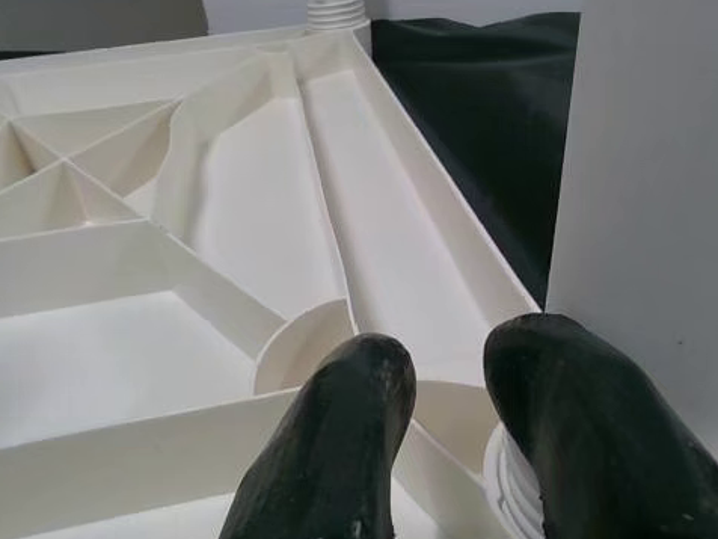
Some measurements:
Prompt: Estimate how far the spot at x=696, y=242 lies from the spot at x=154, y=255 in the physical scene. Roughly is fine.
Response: 0.17 m

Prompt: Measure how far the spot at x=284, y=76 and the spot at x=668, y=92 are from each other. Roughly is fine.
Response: 0.35 m

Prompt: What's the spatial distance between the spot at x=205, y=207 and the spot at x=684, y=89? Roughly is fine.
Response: 0.22 m

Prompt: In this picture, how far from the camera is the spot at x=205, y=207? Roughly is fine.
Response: 0.26 m

